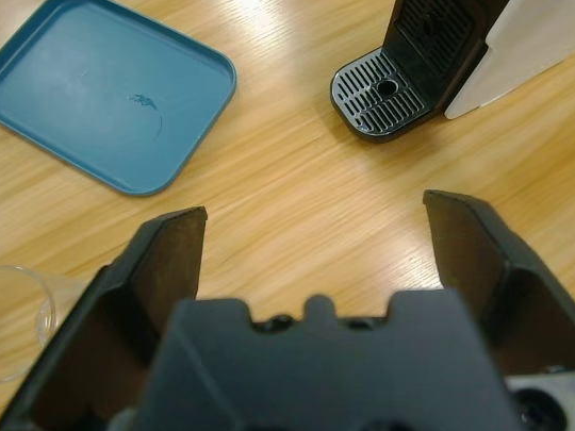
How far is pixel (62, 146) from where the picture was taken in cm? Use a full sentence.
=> Pixel (62, 146) has a depth from the camera of 32.4cm.
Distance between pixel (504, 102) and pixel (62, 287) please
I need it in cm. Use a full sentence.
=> The distance of pixel (504, 102) from pixel (62, 287) is about 43.0cm.
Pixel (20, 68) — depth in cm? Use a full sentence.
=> Seen from the camera, pixel (20, 68) lies at a depth of 35.1cm.
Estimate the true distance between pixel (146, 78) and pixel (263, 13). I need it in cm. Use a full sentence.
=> Between pixel (146, 78) and pixel (263, 13), the distance is 14.4cm.
